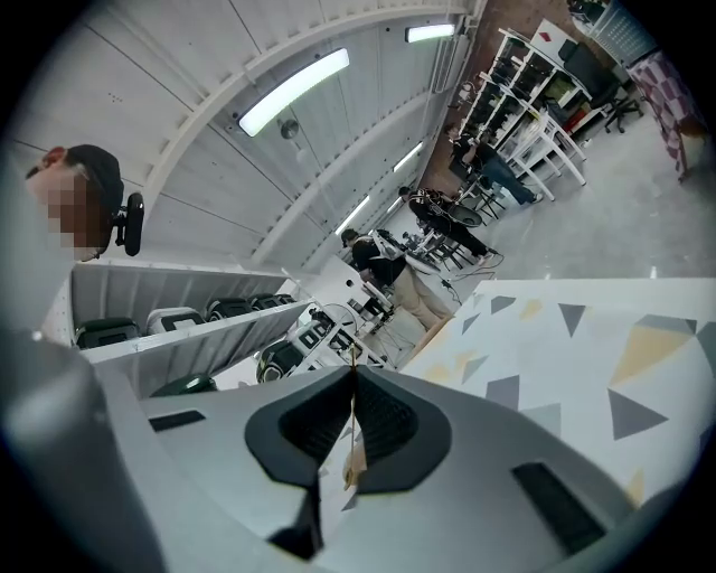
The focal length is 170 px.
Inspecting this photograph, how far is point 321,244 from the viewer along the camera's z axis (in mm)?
4530

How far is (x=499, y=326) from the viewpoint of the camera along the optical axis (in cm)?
29.9

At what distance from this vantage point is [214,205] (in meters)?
1.455

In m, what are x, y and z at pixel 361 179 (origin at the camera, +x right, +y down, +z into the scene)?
(0.063, -2.419, 3.603)

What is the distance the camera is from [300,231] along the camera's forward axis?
3.276 meters

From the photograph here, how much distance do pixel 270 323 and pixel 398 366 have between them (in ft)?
5.729

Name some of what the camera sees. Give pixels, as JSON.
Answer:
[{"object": "spoon", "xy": [354, 459]}]

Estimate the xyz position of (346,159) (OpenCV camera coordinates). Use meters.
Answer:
(-0.220, -2.081, 2.475)

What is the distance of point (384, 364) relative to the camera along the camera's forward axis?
198.3 centimetres

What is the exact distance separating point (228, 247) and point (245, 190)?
0.905 meters

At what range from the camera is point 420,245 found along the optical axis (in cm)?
444.6

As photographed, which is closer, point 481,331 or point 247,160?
point 481,331

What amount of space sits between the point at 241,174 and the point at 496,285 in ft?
7.769

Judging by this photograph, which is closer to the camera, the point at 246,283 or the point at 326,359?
the point at 246,283

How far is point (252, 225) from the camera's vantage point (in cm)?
218.7

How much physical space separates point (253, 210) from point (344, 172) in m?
1.857

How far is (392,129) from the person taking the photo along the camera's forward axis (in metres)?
2.729

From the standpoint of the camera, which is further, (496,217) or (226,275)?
(496,217)
